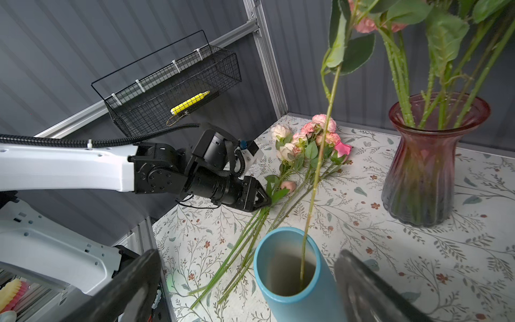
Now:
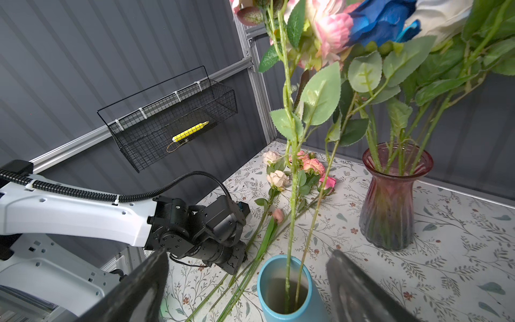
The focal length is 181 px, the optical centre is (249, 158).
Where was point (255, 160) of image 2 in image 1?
[264, 136]
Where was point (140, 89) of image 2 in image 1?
[135, 59]
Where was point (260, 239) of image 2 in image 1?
[269, 216]
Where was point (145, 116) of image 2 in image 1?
[142, 89]
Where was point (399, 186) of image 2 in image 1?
[438, 144]
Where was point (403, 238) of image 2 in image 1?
[438, 212]
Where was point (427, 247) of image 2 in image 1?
[469, 223]
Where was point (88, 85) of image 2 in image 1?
[79, 56]
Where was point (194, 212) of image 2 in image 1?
moved
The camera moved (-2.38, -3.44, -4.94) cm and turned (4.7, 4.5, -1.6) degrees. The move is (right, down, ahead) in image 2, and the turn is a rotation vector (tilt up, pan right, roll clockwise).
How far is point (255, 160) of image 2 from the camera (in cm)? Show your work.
In image 1: (264, 136)
Lens distortion: small
With the camera's turn undone = (264, 136) rotated by (-4.7, -4.5, 1.6) degrees = (250, 151)
Shift in y = 151 - 160 = -9 px, too small to triangulate
Depth ≈ 85.9 cm
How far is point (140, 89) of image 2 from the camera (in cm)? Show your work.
In image 1: (135, 59)
Lens distortion: small, but non-square pixels can throw off triangulation
Depth ≈ 59.3 cm
